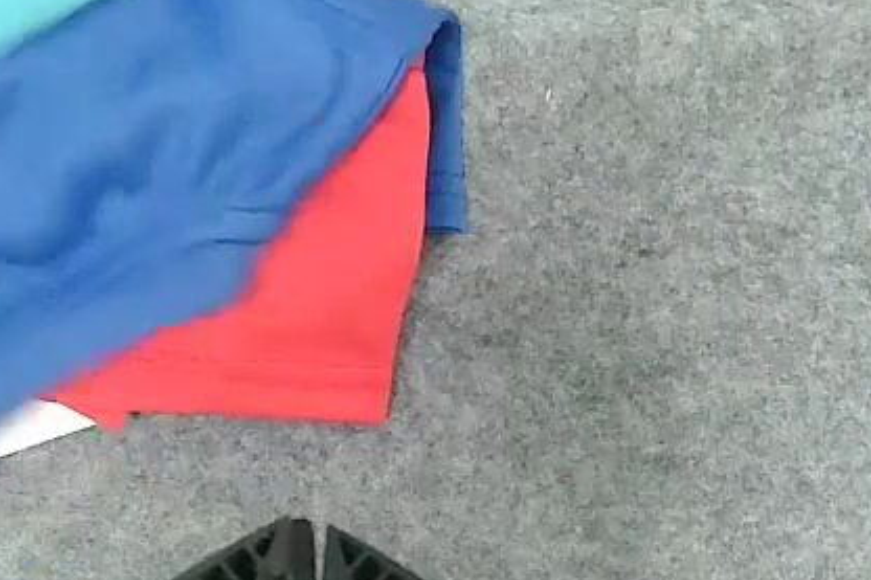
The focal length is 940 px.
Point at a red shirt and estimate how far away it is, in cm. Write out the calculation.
Pixel: (315, 300)
Edges: (258, 264), (389, 411)
Apparent size = √((389 − 258)² + (411 − 264)²) = 197 px
True size ≈ 5.3 cm
Depth = focal length × true size / apparent size = 940 × 5.3 / 197 = 25.3 cm
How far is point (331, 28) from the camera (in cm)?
23.7
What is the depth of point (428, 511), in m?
0.259
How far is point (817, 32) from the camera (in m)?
0.292
